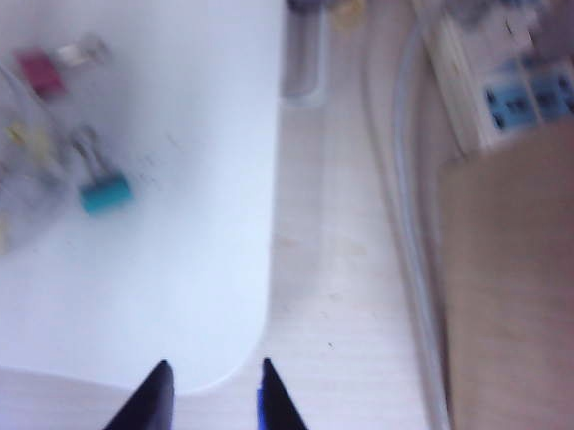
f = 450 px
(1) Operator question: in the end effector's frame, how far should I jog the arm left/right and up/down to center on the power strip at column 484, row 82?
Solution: 16.9 cm right / 2.7 cm down
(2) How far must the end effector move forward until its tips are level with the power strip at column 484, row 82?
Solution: roughly 27.2 cm
